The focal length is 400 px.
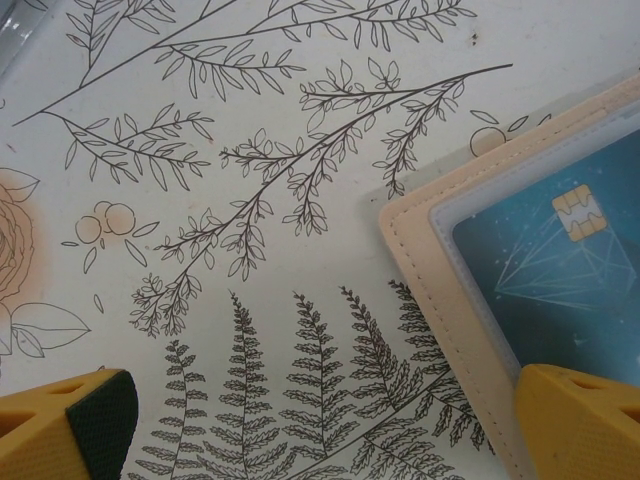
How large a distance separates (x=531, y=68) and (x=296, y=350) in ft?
0.310

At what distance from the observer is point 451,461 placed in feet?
0.340

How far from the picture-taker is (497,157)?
0.096m

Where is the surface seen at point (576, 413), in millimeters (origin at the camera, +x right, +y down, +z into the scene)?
(48, 32, 72)

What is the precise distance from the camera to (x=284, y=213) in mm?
107

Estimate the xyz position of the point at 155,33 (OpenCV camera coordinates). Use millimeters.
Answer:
(-45, -58, 109)

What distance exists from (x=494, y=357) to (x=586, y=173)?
0.162 feet

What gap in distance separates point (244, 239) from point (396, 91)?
5.6 cm

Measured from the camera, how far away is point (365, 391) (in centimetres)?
10.6

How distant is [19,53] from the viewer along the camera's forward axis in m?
0.114

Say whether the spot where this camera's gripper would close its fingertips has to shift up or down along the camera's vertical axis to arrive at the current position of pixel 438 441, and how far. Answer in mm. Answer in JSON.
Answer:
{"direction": "down", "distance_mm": 19}

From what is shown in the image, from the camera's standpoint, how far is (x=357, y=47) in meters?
0.102

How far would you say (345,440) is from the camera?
0.107 meters

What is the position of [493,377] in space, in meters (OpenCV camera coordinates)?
(0.045, 0.035, 0.099)

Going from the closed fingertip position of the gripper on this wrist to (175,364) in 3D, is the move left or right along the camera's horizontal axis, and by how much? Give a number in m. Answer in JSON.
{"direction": "left", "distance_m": 0.042}

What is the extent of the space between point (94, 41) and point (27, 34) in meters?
0.021

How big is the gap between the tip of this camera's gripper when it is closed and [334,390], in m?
0.015

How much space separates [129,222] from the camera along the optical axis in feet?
0.369

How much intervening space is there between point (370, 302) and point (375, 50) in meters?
0.066

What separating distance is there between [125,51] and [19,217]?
0.059 m

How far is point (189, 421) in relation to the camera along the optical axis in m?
0.113

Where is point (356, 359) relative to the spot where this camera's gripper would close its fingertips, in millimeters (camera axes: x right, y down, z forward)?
(9, -3, 12)

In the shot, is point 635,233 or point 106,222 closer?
point 635,233
